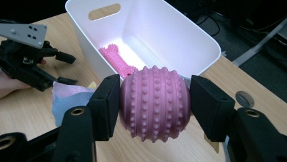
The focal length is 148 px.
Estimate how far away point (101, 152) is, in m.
0.273
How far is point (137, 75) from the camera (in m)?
0.099
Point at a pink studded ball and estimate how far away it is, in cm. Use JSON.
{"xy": [155, 102], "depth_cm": 8.9}
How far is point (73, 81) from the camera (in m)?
0.322
